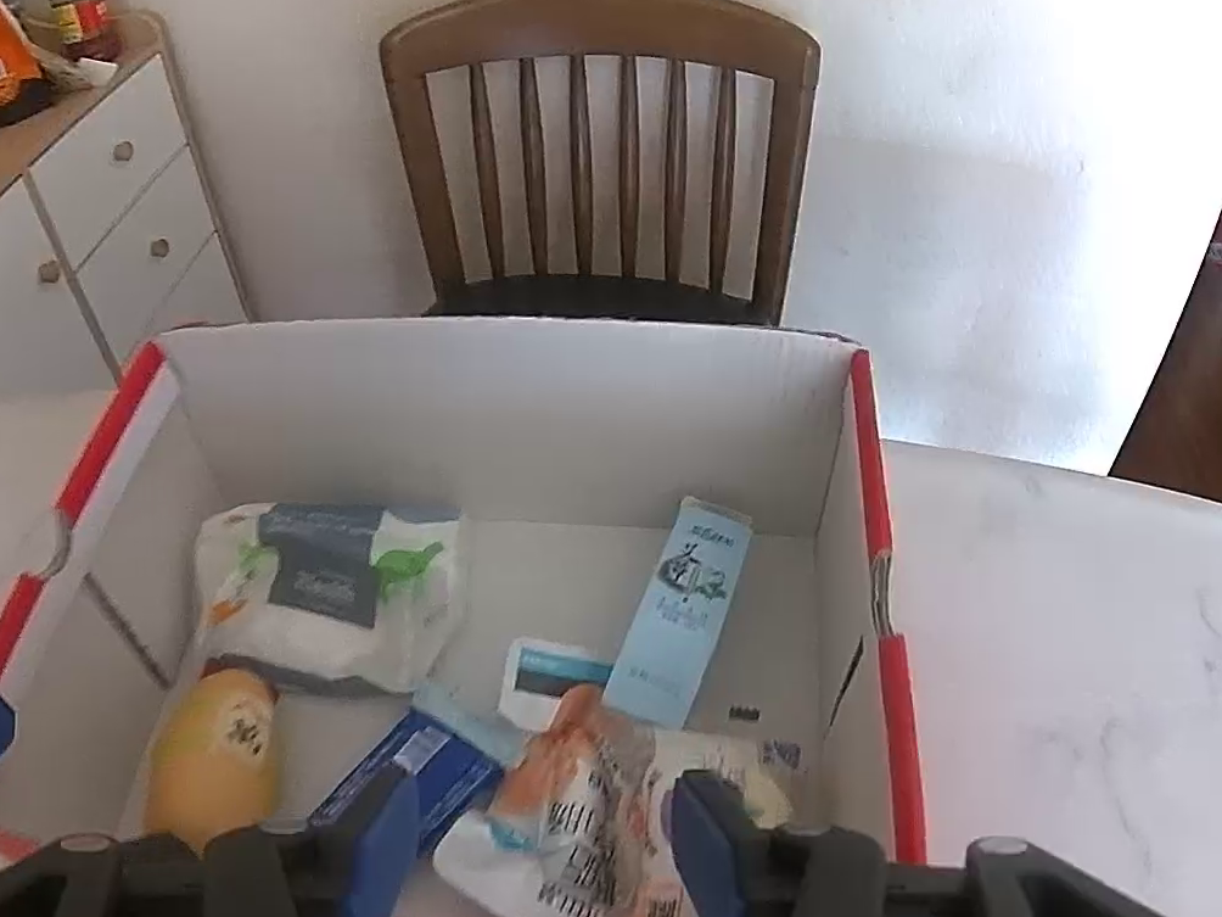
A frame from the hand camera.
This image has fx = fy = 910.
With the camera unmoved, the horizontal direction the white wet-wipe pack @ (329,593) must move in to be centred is right.
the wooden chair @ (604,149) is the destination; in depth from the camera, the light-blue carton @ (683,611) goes farther
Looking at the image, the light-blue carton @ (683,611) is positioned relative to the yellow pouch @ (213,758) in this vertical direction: up.
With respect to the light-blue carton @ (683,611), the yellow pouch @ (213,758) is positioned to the left in the frame.
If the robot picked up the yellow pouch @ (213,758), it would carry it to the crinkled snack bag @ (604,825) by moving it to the right in the frame.
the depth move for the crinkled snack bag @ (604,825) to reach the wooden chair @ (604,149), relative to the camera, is farther
